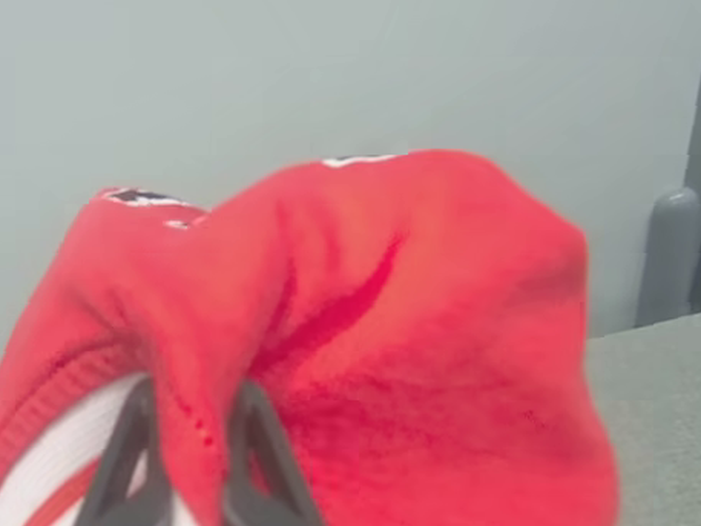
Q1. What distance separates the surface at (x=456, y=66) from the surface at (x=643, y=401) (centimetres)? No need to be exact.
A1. Around 31 centimetres, point to point.

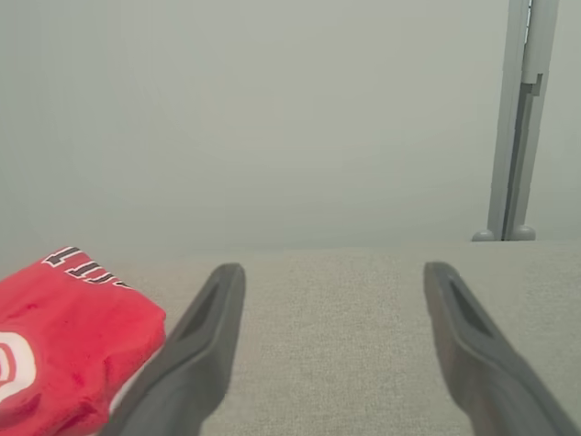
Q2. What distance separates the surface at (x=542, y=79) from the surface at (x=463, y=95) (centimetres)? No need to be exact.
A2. Around 13 centimetres, point to point.

